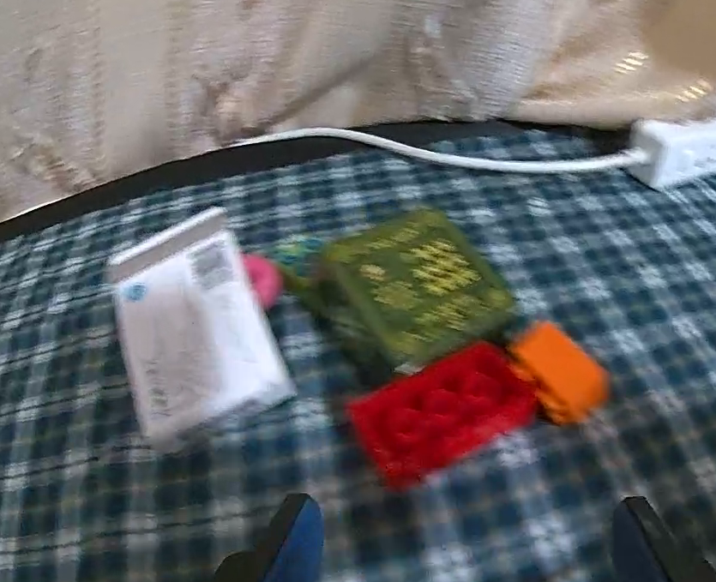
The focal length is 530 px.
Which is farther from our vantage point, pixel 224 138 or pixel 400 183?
pixel 224 138

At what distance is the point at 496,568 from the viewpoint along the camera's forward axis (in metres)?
0.159

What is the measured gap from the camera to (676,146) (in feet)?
1.033

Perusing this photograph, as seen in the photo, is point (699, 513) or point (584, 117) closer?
point (699, 513)

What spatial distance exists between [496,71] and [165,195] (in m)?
0.250

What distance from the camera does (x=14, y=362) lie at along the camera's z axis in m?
0.262

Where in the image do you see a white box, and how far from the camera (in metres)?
[196,327], 0.219 metres

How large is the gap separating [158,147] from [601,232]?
33.0 cm

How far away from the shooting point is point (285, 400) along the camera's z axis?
225 mm

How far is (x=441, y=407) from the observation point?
193 millimetres

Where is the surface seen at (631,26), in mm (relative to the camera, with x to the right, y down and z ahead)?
(210, -229, 356)

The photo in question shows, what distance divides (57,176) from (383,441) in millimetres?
372

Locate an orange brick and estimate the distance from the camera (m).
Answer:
(561,370), 0.185 m

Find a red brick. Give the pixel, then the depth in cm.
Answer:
(441, 413), 19.2 cm

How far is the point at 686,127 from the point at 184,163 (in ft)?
1.251

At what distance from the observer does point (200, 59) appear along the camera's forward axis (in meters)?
0.340

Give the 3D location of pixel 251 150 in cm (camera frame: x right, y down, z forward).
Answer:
(-8.6, -11.0, 40.0)

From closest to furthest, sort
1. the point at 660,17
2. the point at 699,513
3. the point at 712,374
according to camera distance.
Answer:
the point at 699,513, the point at 712,374, the point at 660,17

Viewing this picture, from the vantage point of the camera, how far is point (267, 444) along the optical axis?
20.9cm

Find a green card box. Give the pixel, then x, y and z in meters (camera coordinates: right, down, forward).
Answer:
(419, 285), at (0.025, -0.002, 0.216)

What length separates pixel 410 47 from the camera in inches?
13.22
